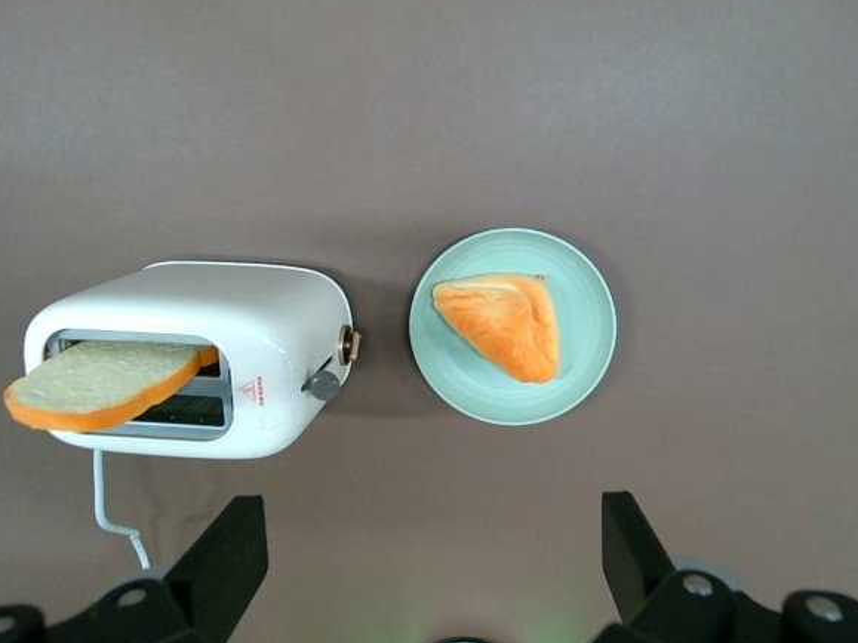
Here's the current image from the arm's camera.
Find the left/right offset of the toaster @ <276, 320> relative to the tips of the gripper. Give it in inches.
left: 5.7 in

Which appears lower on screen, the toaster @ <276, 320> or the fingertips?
the fingertips

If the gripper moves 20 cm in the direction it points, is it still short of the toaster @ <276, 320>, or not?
yes

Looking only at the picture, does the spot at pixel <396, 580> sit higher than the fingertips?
no

